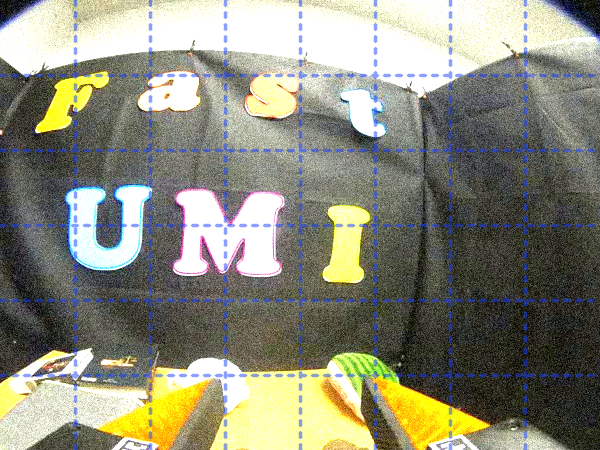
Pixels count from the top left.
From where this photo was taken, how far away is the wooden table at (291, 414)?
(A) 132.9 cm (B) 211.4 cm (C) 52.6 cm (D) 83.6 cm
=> C
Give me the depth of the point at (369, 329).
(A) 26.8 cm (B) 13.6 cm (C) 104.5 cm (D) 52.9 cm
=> C
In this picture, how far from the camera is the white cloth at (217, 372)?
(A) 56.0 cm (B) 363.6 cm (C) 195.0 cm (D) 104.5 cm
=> A
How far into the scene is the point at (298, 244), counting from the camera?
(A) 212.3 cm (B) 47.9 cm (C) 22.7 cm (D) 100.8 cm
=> D
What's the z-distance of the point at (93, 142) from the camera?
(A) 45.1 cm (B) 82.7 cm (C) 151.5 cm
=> B
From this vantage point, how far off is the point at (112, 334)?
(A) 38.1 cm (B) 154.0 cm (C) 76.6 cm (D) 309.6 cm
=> C
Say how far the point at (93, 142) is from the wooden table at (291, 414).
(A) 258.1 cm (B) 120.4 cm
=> B
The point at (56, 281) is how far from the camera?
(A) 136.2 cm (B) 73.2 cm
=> B
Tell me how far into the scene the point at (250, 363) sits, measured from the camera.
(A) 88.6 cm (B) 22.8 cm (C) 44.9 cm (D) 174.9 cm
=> A
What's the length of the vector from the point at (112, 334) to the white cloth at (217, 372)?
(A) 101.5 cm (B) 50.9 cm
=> B
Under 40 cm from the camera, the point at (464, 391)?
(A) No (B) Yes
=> A
